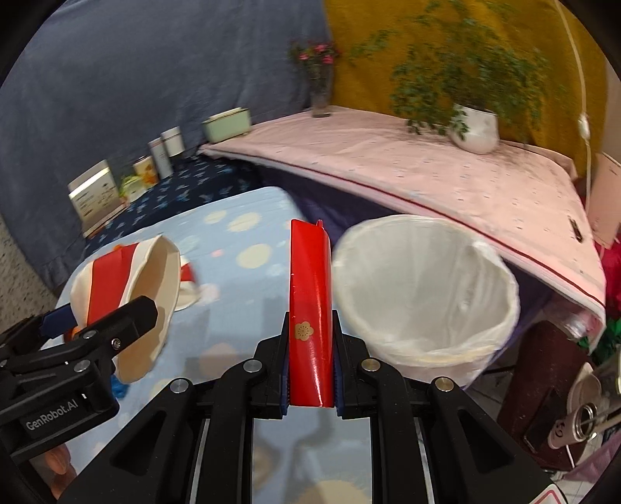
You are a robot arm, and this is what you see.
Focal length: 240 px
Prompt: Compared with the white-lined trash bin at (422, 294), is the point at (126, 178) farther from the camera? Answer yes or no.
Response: Yes.

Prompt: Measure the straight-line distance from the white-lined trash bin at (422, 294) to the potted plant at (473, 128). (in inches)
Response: That's roughly 19.4 inches.

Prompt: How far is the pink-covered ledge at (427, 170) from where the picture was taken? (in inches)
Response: Somewhere near 17.7 inches.

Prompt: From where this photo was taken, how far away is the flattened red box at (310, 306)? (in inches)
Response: The flattened red box at (310, 306) sits about 3.8 inches away.

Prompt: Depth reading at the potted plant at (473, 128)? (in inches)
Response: Somewhere near 18.9 inches.

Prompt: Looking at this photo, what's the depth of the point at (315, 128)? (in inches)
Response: Close to 31.9 inches.

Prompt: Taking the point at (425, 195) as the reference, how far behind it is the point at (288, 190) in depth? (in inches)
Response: I'd say 19.6 inches.

